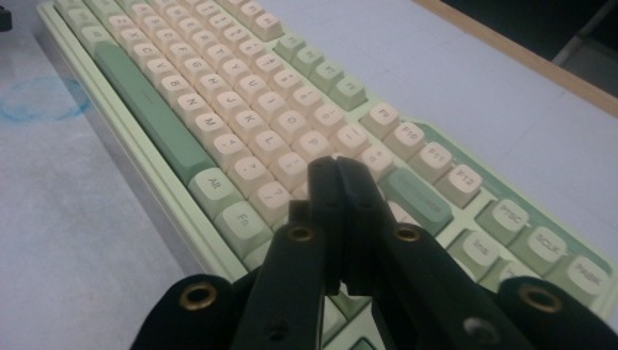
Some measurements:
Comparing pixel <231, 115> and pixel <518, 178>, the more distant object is pixel <518, 178>.
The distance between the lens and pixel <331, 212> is 0.08 meters.
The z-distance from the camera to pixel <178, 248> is 0.15 meters.
